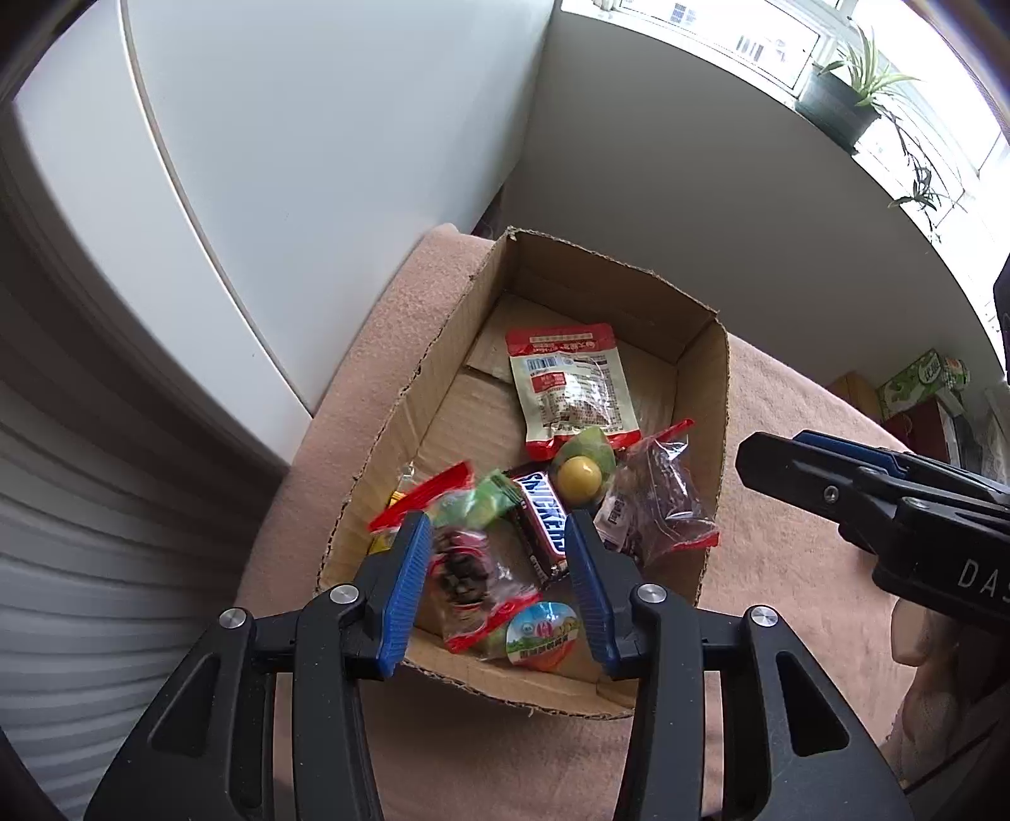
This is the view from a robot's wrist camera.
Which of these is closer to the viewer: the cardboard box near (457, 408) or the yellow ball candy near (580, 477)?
The yellow ball candy is closest.
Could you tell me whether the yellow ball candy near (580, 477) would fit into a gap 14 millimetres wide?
No
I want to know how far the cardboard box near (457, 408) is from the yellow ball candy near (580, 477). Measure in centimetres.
It comes to 8.6 centimetres.
